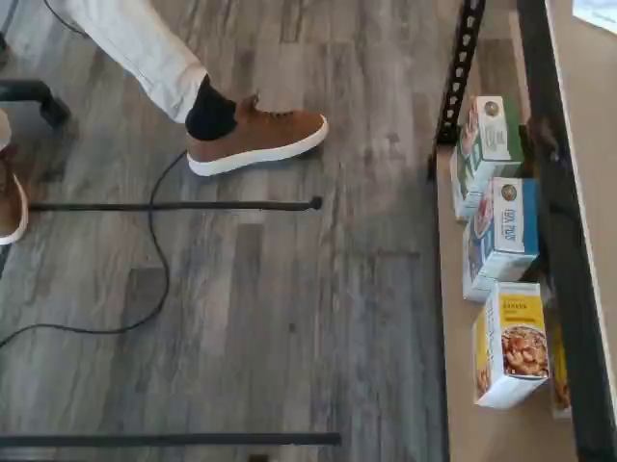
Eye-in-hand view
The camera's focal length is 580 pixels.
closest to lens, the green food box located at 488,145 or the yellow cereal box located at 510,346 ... the yellow cereal box
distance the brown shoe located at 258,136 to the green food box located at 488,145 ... 457 millimetres
